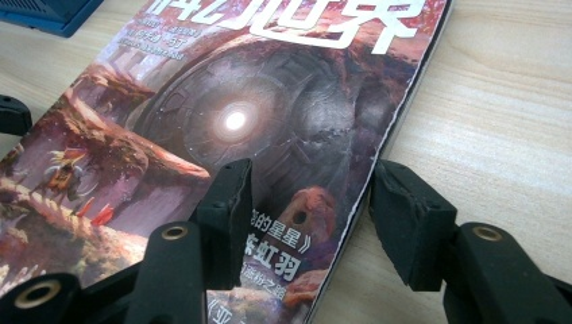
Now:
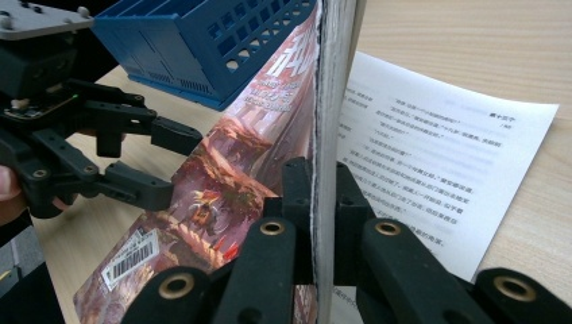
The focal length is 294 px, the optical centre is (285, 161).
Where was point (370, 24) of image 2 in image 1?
out of view
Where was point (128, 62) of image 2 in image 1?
out of view
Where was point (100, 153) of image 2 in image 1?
out of view
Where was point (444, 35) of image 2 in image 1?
out of view
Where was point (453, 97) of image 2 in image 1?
out of view
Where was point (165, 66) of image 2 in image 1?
out of view
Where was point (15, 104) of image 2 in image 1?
out of view
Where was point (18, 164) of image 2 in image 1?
out of view
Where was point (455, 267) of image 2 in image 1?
hidden
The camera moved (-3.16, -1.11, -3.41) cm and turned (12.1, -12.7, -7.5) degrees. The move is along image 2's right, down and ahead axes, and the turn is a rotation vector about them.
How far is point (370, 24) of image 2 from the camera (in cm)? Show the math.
In image 1: out of view, so can't triangulate
Depth by eye ≈ 31.1 cm
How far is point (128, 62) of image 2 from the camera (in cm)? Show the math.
In image 1: out of view, so can't triangulate
Depth by eye ≈ 39.9 cm
